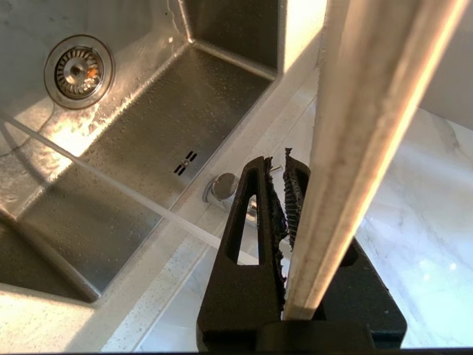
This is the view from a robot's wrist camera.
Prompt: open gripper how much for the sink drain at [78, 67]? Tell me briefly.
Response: Side to side, the width of the sink drain at [78, 67] is about 10.7 cm.

